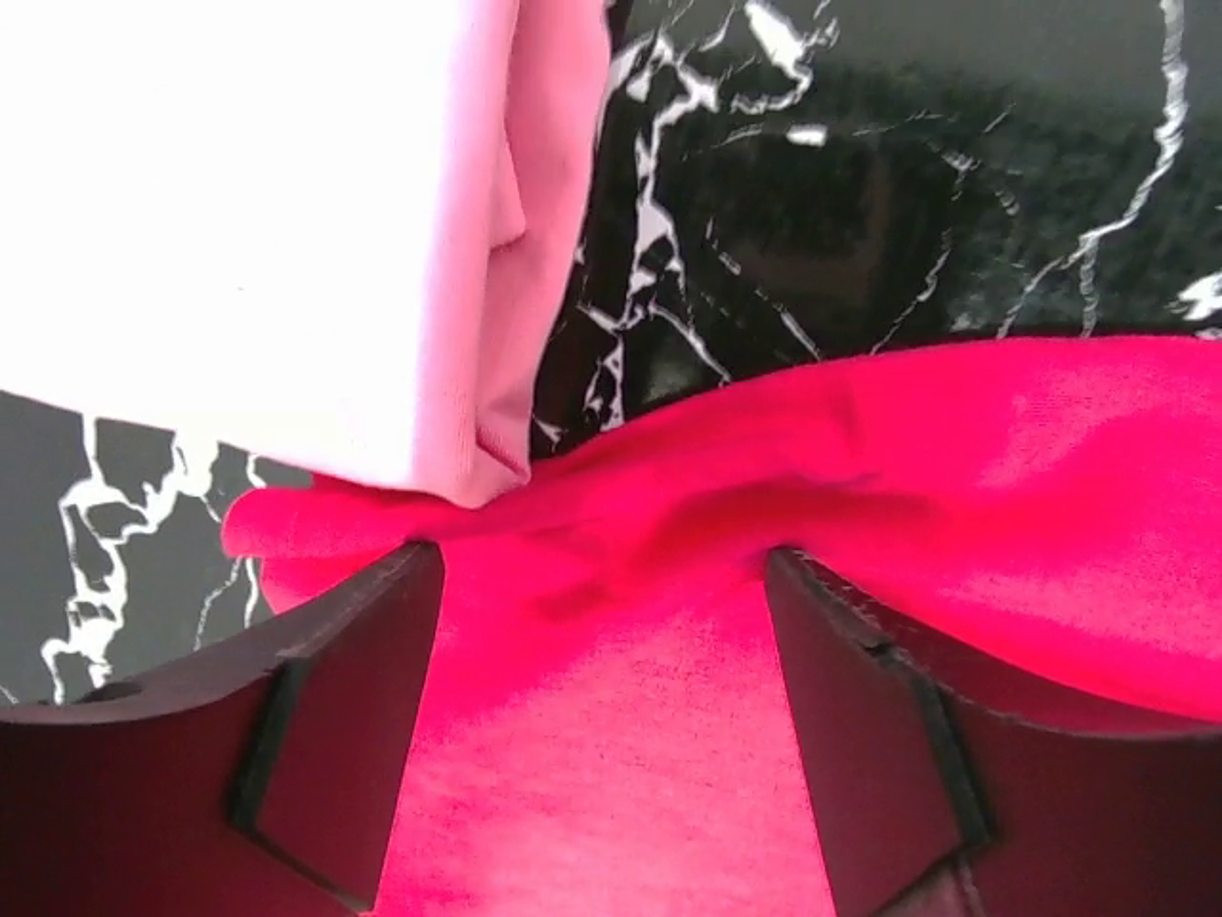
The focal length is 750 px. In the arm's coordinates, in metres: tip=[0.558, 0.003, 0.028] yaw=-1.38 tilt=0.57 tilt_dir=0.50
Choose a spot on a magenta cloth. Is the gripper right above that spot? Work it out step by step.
Magenta cloth: at (1020, 491)
Going straight down, the gripper lands at: (604, 562)
Gap right in the picture ≈ 0.073 m
Gap up in the picture ≈ 0.023 m
Picture right, in the arm's axes = (cos(yaw), sin(yaw)) = (cos(-1.38), sin(-1.38)) = (0.190, -0.982)
Picture up, in the arm's axes = (-sin(yaw), cos(yaw)) = (0.982, 0.190)
Move = gap right · picture right + gap up · picture up = 0.073 · (0.190, -0.982) + 0.023 · (0.982, 0.190) = (0.036, -0.067) m
Goal = tip + move = (0.558, 0.003) + (0.036, -0.067) = (0.594, -0.064) m
Distance to move = √(0.036² + (-0.067)²) = 0.076 m
Lined up (within 0.02 m)? 0.076 ≥ 0.02, so no
